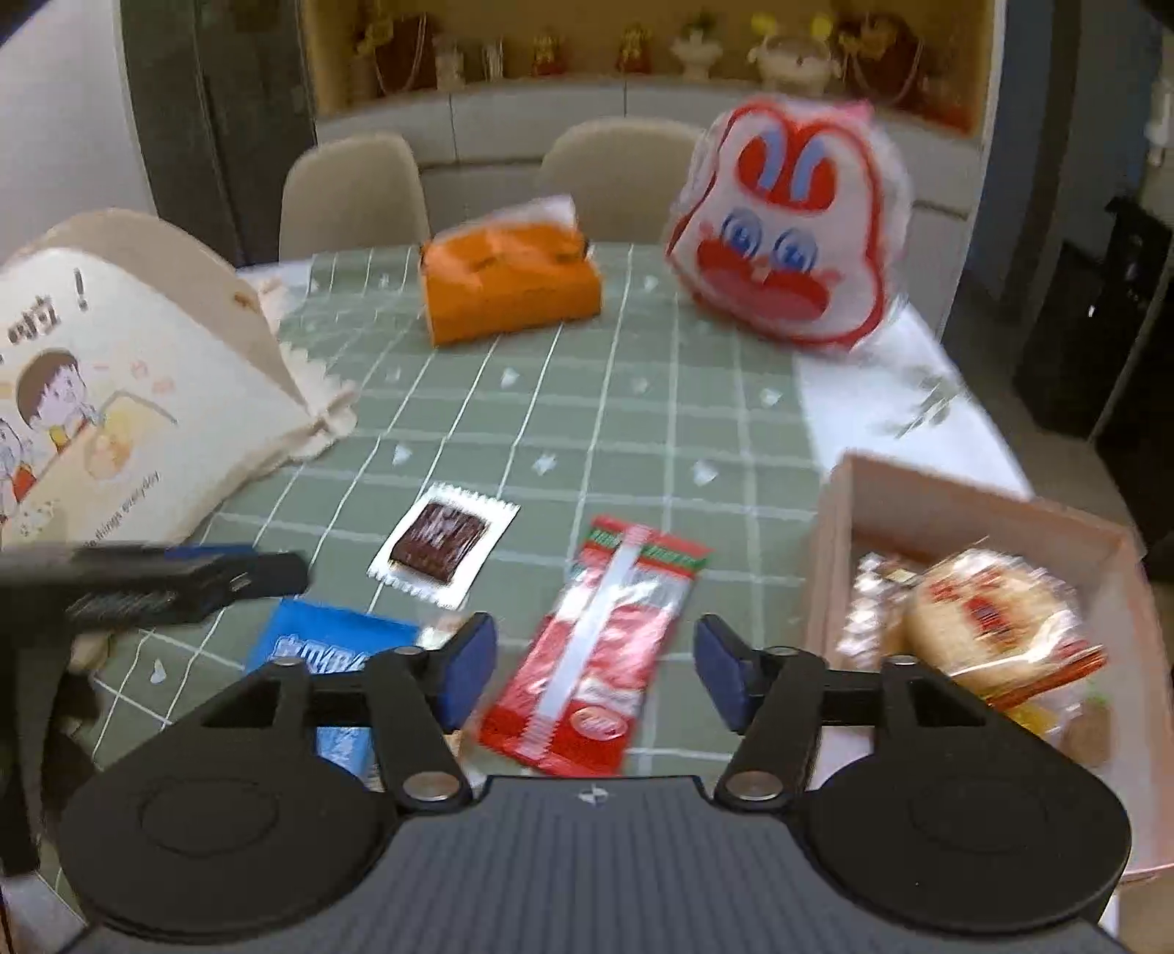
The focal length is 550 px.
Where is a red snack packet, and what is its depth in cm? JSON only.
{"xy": [564, 717], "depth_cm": 22.3}
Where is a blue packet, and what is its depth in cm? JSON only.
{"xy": [336, 641], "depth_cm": 24.3}
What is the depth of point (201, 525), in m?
0.310
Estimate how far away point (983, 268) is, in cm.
231.1
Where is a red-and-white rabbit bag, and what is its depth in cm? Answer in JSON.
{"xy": [792, 210], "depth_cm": 36.8}
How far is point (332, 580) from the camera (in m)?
0.282
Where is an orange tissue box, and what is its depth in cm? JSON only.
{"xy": [499, 276], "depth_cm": 42.5}
